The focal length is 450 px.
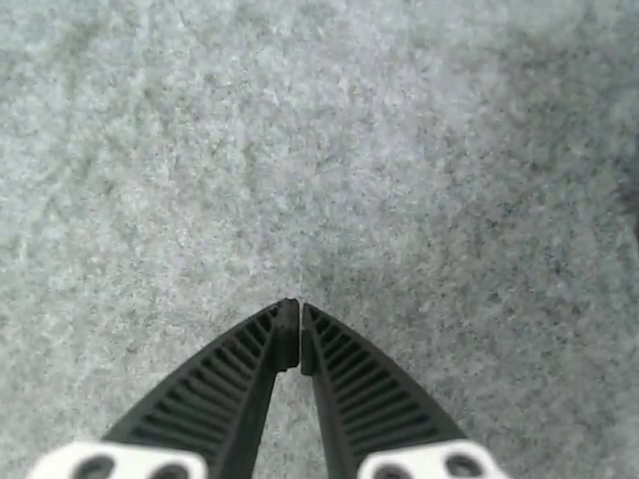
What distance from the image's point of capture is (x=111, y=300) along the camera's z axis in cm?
14.2

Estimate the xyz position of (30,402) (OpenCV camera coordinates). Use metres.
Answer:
(-0.094, 0.051, 0.141)

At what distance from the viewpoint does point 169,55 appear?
15.0 cm

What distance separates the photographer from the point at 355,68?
145mm

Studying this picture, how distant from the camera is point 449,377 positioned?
0.439 feet

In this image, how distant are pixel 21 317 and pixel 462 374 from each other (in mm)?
139

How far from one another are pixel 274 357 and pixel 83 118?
0.104 metres

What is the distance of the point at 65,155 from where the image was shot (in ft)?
0.486

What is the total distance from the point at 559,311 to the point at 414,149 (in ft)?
0.214

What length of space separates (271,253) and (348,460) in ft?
0.251

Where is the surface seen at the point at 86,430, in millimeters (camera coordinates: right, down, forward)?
(-75, 59, 139)

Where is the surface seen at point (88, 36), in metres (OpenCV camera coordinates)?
(-0.081, -0.069, 0.152)

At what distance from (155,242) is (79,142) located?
4.3 centimetres

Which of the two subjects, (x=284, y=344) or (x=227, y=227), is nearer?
(x=284, y=344)

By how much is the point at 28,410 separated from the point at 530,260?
0.530ft

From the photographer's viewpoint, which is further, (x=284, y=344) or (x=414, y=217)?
(x=414, y=217)

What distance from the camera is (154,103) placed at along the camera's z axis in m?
0.148

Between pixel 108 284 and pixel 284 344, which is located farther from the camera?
pixel 108 284

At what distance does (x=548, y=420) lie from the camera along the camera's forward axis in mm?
131

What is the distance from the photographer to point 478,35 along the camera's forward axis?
0.144 m

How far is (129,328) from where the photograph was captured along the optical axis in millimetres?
141
